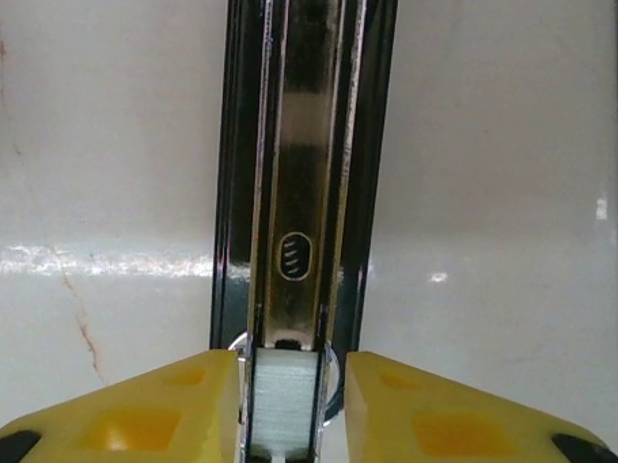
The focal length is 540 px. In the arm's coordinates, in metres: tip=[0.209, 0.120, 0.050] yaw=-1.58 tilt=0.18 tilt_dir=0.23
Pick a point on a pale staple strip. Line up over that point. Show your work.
Pale staple strip: at (285, 403)
Spot straight below the gripper: (293, 365)
Gap right in the image ≈ -0.002 m
Gap up in the image ≈ -0.009 m
Image right, in the arm's axes = (cos(yaw), sin(yaw)) = (cos(-1.58), sin(-1.58)) = (-0.009, -1.000)
Image up, in the arm's axes = (-sin(yaw), cos(yaw)) = (1.000, -0.009)
Move = gap right × image right + gap up × image up = -0.002 × (-0.009, -1.000) + (-0.009) × (1.000, -0.009) = (-0.009, 0.002) m
New position = tip + move = (0.209, 0.120) + (-0.009, 0.002) = (0.200, 0.122) m
Distance to move = √((-0.009)² + 0.002²) = 0.009 m
Lined up before the move (within 0.02 m)? 0.009 < 0.02, so yes
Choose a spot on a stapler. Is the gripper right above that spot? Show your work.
Stapler: at (309, 105)
Spot straight below the gripper: (293, 365)
Gap right in the image ≈ 0.002 m
Gap up in the image ≈ 0.047 m
Image right, in the arm's axes = (cos(yaw), sin(yaw)) = (cos(-1.58), sin(-1.58)) = (-0.009, -1.000)
Image up, in the arm's axes = (-sin(yaw), cos(yaw)) = (1.000, -0.009)
Move = gap right × image right + gap up × image up = 0.002 × (-0.009, -1.000) + 0.047 × (1.000, -0.009) = (0.047, -0.002) m
New position = tip + move = (0.209, 0.120) + (0.047, -0.002) = (0.256, 0.118) m
Distance to move = √(0.047² + (-0.002)²) = 0.047 m
Lined up (within 0.02 m)? 0.047 ≥ 0.02, so no
